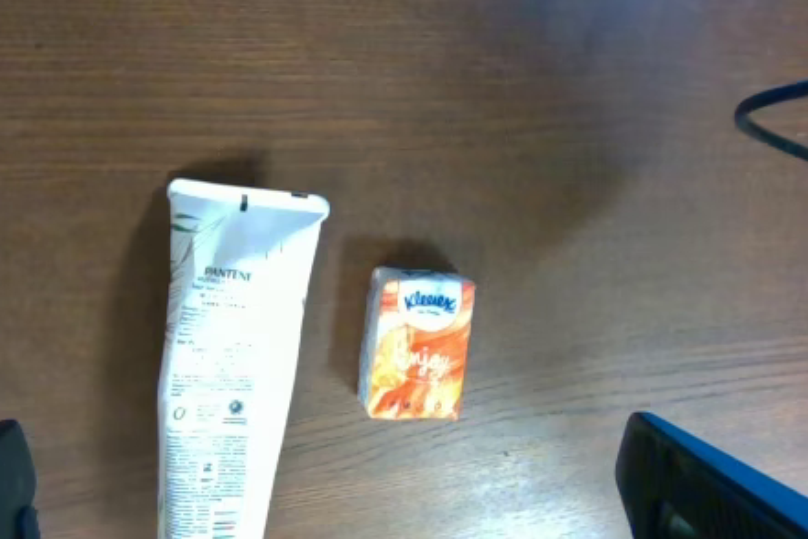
Does the small orange carton measure less than 6.7 centimetres from side to side?
Answer: Yes.
Determine the length of the small orange carton. A rough figure will do.
Answer: About 8 centimetres.
distance camera the white tube
A rough figure will do.
Answer: About 27 centimetres.
What distance is the small orange carton from the camera at? A rough figure will do.
Answer: About 30 centimetres.
